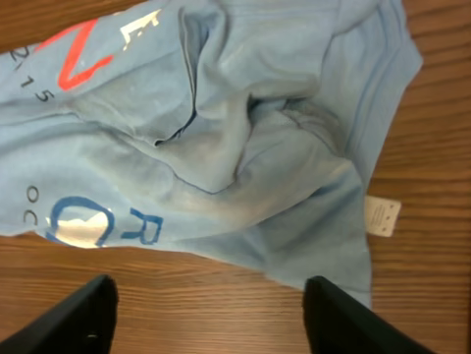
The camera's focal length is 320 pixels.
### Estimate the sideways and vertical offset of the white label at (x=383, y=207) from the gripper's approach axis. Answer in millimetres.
Move 119 millimetres right and 39 millimetres down.

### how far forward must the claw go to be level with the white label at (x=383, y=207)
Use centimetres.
Around 11.8 centimetres forward.

